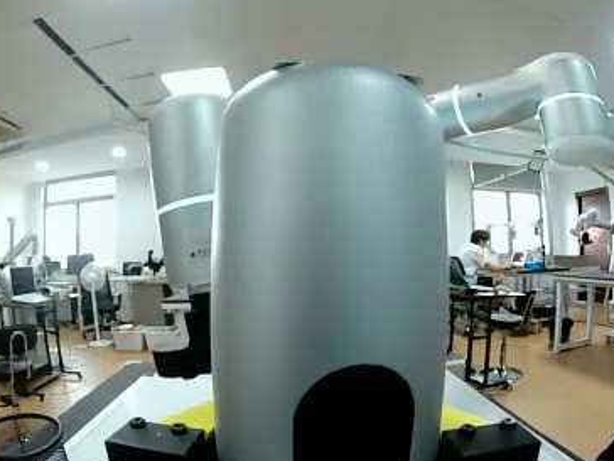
How far away does point (594,402) sit from the point where this was shot? No need to be exact. Spell it out. -> Five feet.
How far is point (243,65) from where the picture was taken? No need to be exact. Spell it out. -> Nine feet.
Based on this photo, what's the distance between point (130,350) and point (486,298)? No need to be exact. Spell it out. -> Eleven feet.
What's the distance from my viewpoint to point (486,298)? No need to be exact. Spell it out. -> Seven feet.
How far from point (243,65) is point (594,402)? No need to be exact. Spell it out. -> Twelve feet.
